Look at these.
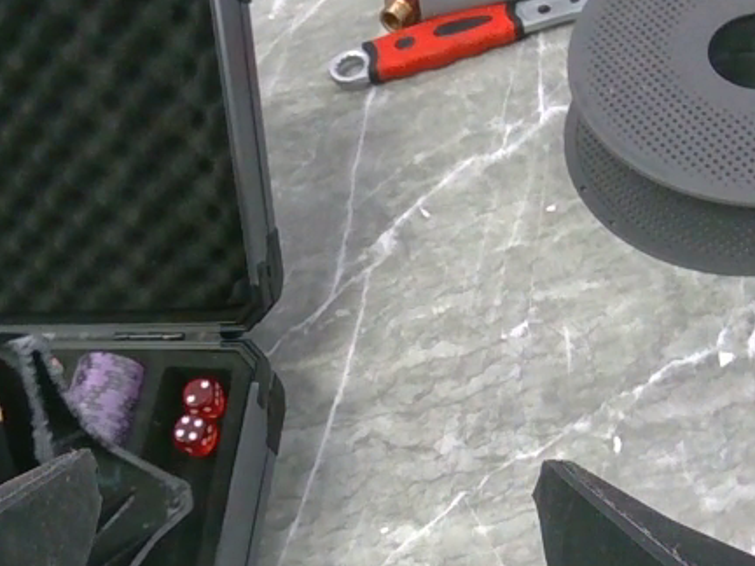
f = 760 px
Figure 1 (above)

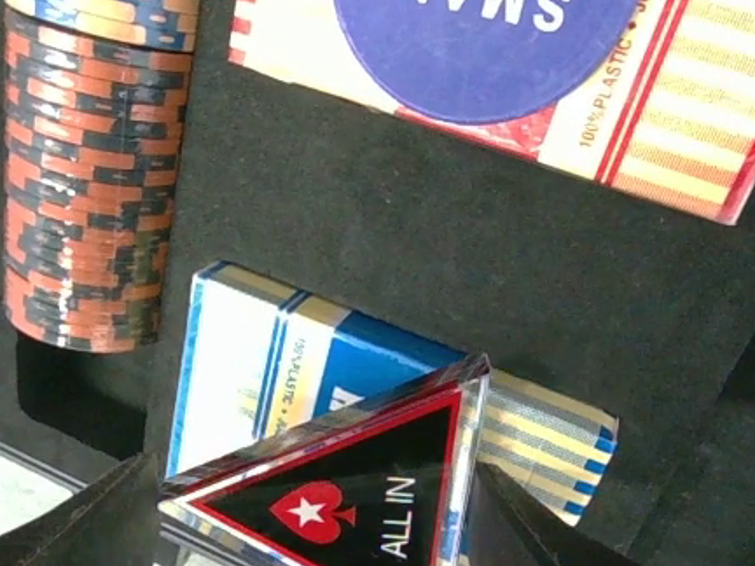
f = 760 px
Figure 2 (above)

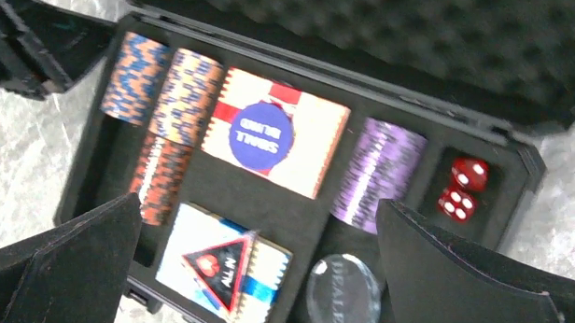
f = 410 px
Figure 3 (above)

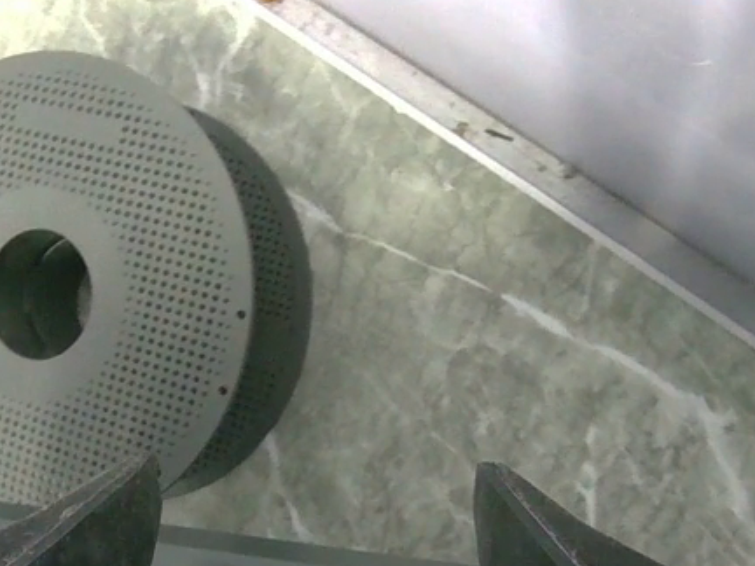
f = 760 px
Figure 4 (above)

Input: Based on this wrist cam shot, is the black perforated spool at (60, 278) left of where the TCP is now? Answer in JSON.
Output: {"answer": true}
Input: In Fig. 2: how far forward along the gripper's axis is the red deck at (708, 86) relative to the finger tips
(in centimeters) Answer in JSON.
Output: {"answer_cm": 2.3}
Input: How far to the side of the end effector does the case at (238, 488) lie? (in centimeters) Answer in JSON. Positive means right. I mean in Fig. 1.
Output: {"right_cm": -4.6}
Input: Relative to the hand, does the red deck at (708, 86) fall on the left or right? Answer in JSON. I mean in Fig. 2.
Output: {"answer": "right"}
